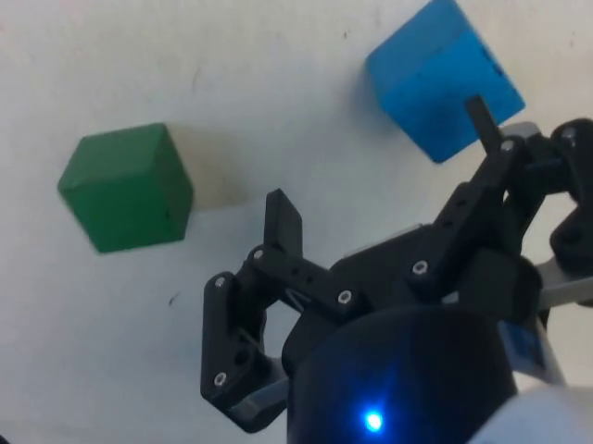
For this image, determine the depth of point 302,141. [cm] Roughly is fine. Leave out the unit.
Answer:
32
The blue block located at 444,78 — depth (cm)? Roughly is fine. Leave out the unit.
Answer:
24
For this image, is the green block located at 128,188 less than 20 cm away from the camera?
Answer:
no
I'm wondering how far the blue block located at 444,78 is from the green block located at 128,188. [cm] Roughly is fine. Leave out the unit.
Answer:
16
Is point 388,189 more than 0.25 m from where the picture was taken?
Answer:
yes
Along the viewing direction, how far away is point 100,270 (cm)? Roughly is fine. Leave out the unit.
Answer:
39
